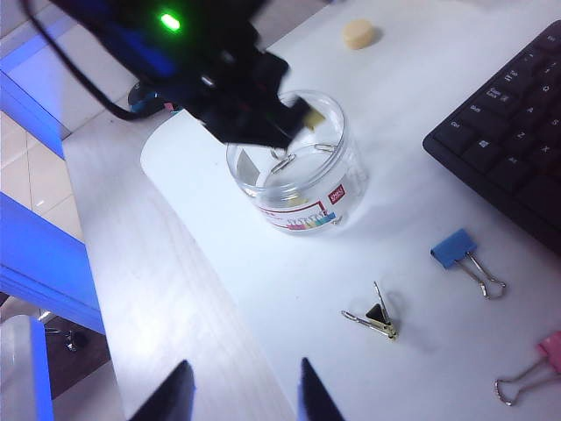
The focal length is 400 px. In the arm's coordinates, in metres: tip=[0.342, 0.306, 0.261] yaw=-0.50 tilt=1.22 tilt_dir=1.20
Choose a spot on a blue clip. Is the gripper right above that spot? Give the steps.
Blue clip: at (458, 247)
Where the gripper would land: below the picture
Offset right in the picture ≈ 0.072 m
Offset up in the picture ≈ 0.116 m
Picture right, in the arm's axes = (cos(yaw), sin(yaw)) = (cos(-0.50), sin(-0.50)) = (0.878, -0.479)
Picture up, in the arm's axes = (-sin(yaw), cos(yaw)) = (0.479, 0.878)
Move = offset right · picture right + offset up · picture up = 0.072 · (0.878, -0.479) + 0.116 · (0.479, 0.878) = (0.119, 0.067) m
Goal = tip + move = (0.342, 0.306) + (0.119, 0.067) = (0.461, 0.373) m
Length of the move = √(0.119² + 0.067²) = 0.137 m
Lined up (within 0.02 m)? 0.137 ≥ 0.02, so no
